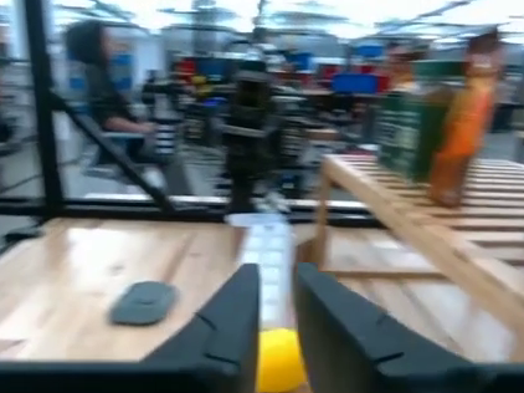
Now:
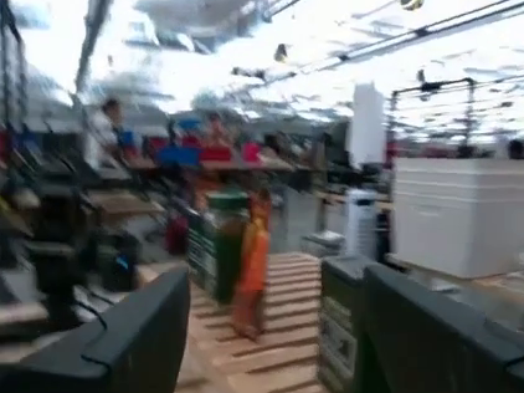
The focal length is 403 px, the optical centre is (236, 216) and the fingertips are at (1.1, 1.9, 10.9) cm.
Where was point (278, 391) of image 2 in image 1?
[485, 242]
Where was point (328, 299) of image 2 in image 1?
out of view
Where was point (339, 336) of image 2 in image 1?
out of view
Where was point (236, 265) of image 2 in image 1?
[437, 136]
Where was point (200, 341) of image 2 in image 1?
[392, 202]
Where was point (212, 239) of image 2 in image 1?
[415, 109]
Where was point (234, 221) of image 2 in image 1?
[442, 90]
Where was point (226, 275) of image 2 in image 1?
[425, 149]
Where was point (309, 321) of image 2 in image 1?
[518, 205]
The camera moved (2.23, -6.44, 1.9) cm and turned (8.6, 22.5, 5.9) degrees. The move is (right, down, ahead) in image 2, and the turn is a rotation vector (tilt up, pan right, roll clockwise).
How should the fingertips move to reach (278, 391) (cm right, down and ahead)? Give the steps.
Match in image 1: (485, 242)
Lens distortion: small
With the camera's turn undone = (485, 242) rotated by (-8.6, -22.5, -5.9) degrees = (308, 281)
Shift in y = 281 - 391 = -110 px
Pixels from centre = 281 - 216 = 65 px
Depth = (focal length · move down - pixels from centre · move ahead) / shift = (403 · (-6.44) - 65 · 1.9) / (-110) = (-2595.32 - 123.5) / (-110) = -2718.82 / (-110) = 24.7 cm
Right of the camera = (x - centre x) · depth / focal length = (278 - 236) · 24.7 / 403 = 2.6 cm
Down from the camera = (y - centre y) · depth / focal length = (391 - 216) · 24.7 / 403 = 10.7 cm
From the fingertips = (right, down, depth) - fingertips = (2.6, 10.7, 24.7) - (1.1, 1.9, 10.9) = (1.5, 8.8, 13.8) cm
Between the fingers? no
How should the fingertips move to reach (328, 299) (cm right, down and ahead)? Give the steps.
Match in image 1: out of view, so can't triangulate
Estimated depth ≈ 23.9 cm
Right of the camera = (x - centre x) · depth / focal length = (328 - 236) · 23.9 / 403 = 5.5 cm
Down from the camera = (y - centre y) · depth / focal length = (299 - 216) · 23.9 / 403 = 4.9 cm
From the fingertips = (right, down, depth) - fingertips = (5.5, 4.9, 23.9) - (1.1, 1.9, 10.9) = (4.4, 3.0, 13.0) cm
Between the fingers? no
